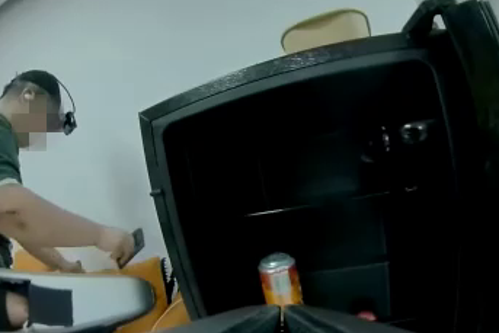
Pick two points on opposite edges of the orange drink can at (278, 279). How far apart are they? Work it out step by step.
Real size ≈ 5.8 cm
Opposite edges: (262, 283), (298, 276)
Size in pixels = √((298 - 262)² + (283 - 276)²) = 37 px
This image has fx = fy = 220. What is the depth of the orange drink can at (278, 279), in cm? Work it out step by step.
Depth = focal length · real size / size in pixels = 220 · 5.8 / 37 = 34.5 cm
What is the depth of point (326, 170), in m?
0.51
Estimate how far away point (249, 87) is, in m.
0.22
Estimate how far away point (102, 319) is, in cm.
9.5
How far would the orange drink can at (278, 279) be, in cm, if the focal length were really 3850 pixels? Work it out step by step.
Depth = focal length · real size / size in pixels = 3850 · 5.8 / 37 = 603.5 cm
